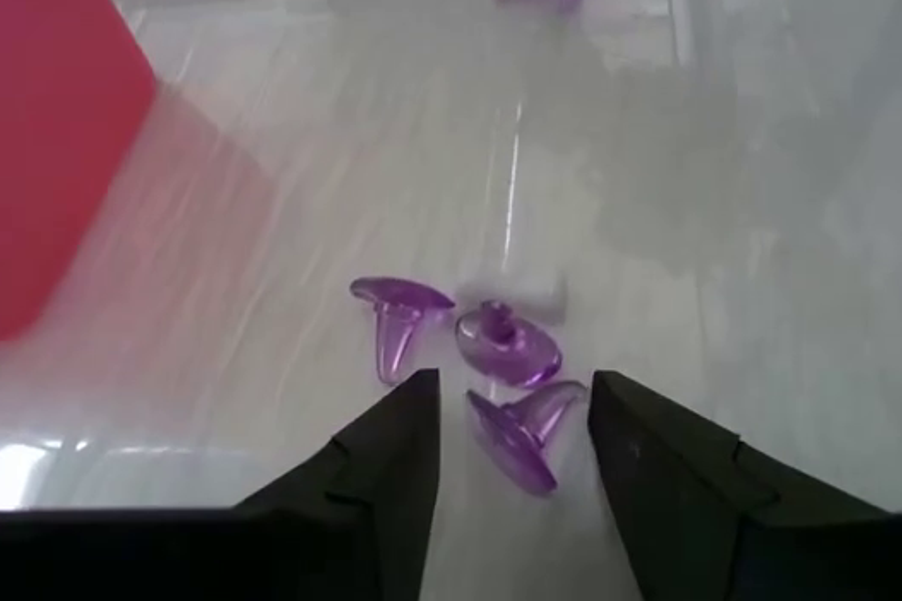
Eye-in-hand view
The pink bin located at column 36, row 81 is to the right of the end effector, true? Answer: No.
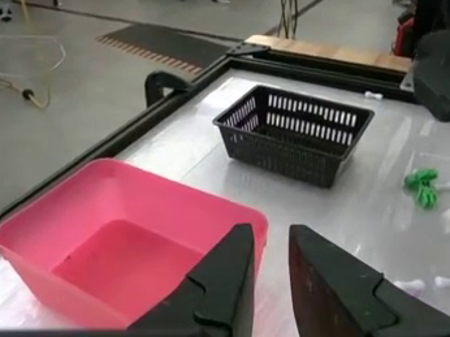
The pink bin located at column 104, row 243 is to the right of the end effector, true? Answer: No.
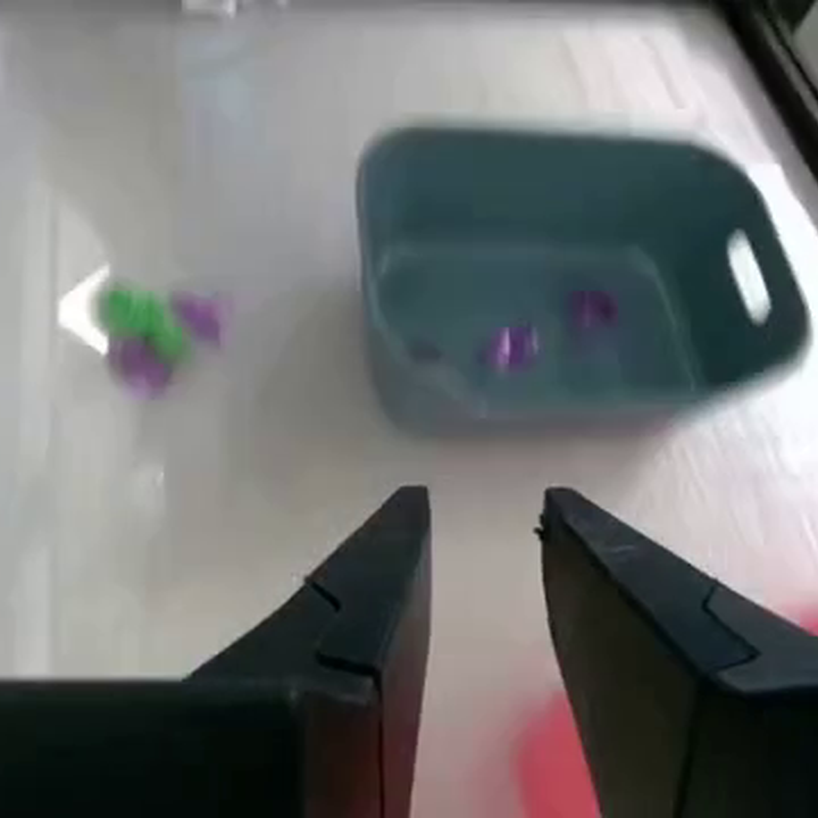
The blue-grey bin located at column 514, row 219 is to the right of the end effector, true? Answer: Yes.
